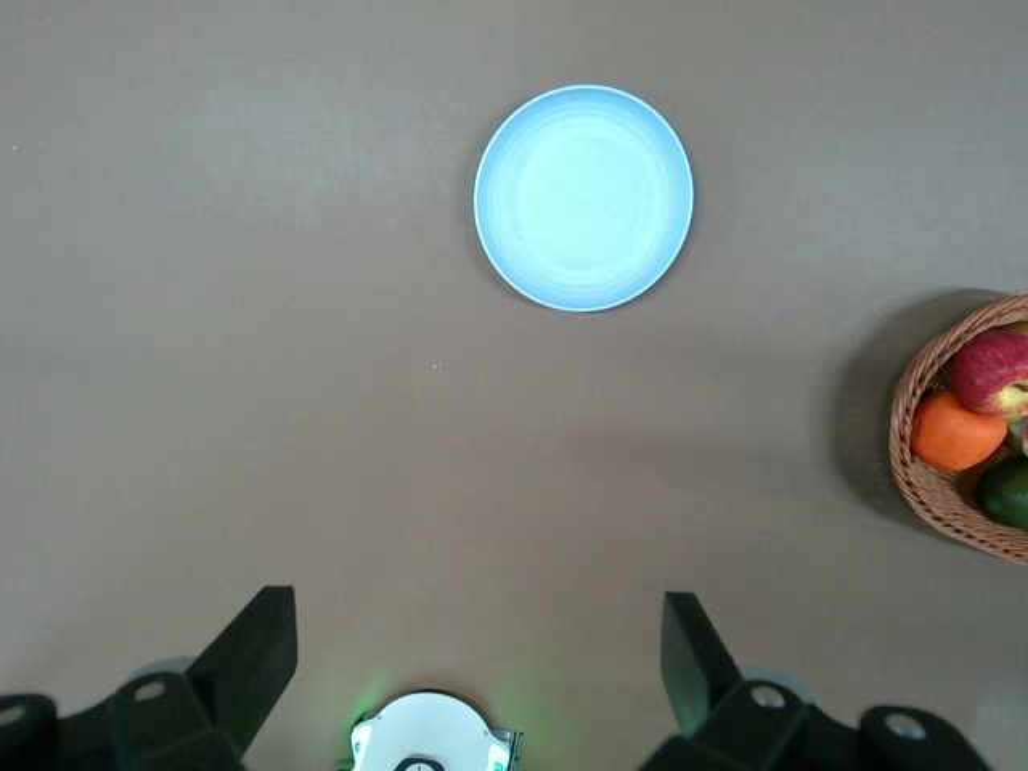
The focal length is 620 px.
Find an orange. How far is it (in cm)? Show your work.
Location: (954, 437)
Opposite edges: (938, 468), (968, 409)
Apparent span = sqrt((968 - 938)^2 + (468 - 409)^2) = 66 px
True span ≈ 6.1 cm
Depth = focal length * true span / apparent span = 620 * 6.1 / 66 = 57.3 cm
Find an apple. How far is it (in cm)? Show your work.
Location: (990, 365)
Opposite edges: (989, 330), (989, 413)
Apparent span = 413 - 330 = 83 px
True span ≈ 7.1 cm
Depth = focal length * true span / apparent span = 620 * 7.1 / 83 = 53.0 cm
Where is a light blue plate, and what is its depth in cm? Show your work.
Location: (583, 185)
Opposite edges: (583, 85), (583, 310)
Apparent span = 310 - 85 = 225 px
True span ≈ 19.8 cm
Depth = focal length * true span / apparent span = 620 * 19.8 / 225 = 54.6 cm
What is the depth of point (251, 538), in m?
0.69
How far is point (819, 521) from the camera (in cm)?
66.0
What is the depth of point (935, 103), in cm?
55.6
